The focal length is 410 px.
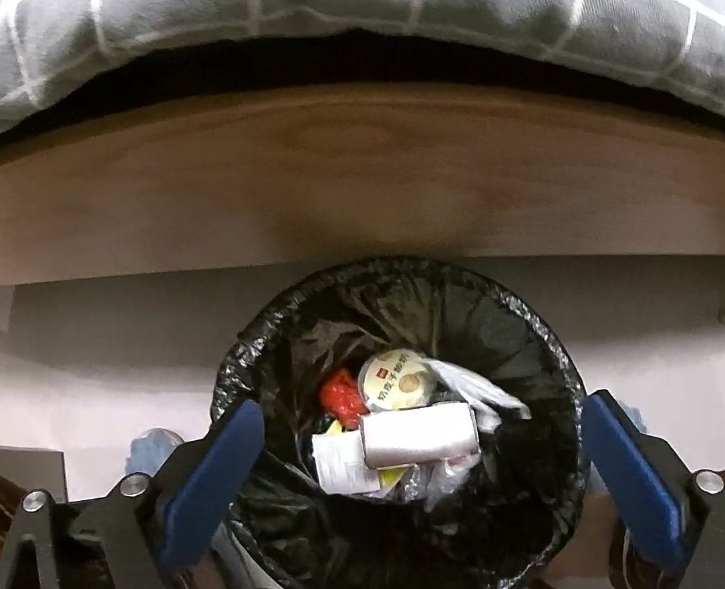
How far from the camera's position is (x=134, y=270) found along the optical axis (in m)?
0.306

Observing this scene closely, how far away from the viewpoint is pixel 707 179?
191 mm

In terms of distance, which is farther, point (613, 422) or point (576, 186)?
point (576, 186)

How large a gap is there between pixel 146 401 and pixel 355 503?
1.070 ft

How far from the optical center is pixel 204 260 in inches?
11.66

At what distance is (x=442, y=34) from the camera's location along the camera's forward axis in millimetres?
108

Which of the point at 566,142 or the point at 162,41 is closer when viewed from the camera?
the point at 162,41

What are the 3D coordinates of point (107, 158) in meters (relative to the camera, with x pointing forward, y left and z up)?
(0.173, 0.133, 0.067)

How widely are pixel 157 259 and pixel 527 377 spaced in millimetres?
314

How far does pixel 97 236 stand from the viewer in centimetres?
24.5

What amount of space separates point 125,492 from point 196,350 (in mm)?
504

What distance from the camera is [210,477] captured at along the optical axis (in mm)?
84

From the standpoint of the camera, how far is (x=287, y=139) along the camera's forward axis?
17.8cm

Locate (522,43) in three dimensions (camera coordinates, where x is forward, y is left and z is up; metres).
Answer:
(0.107, -0.049, 0.081)

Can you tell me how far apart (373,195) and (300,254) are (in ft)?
0.296

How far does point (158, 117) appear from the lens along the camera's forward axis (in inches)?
6.18

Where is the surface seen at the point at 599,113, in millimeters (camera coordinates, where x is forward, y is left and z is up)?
(156, -109, 87)

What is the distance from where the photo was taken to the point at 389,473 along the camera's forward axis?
44.2 cm

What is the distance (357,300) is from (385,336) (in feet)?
0.293

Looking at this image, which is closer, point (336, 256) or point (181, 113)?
point (181, 113)

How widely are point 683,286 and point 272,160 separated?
707mm

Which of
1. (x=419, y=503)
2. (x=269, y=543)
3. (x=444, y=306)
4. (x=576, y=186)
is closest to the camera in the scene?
(x=576, y=186)

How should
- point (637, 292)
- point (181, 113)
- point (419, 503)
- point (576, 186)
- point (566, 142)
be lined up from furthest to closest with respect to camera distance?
1. point (637, 292)
2. point (419, 503)
3. point (576, 186)
4. point (566, 142)
5. point (181, 113)
